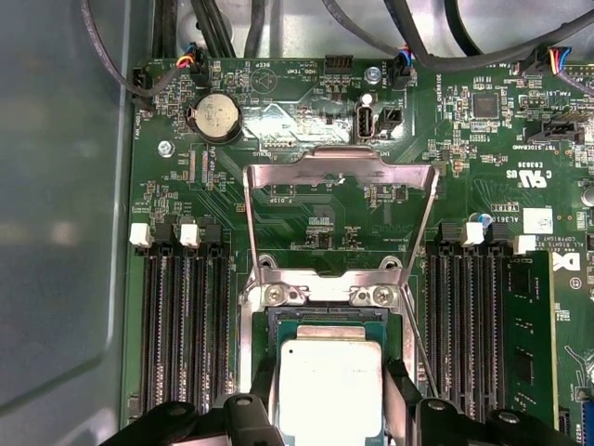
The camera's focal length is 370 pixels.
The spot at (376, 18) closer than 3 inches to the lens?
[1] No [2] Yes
[1] No
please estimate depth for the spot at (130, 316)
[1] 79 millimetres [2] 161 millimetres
[2] 161 millimetres
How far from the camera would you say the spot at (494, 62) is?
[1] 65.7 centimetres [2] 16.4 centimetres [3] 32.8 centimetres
[2] 16.4 centimetres
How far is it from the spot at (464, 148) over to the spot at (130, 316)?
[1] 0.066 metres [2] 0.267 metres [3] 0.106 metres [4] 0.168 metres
[4] 0.168 metres
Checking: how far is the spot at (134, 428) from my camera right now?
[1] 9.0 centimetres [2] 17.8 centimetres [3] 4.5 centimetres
[1] 9.0 centimetres
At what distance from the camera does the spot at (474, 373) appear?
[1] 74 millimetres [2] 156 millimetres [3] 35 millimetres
[2] 156 millimetres
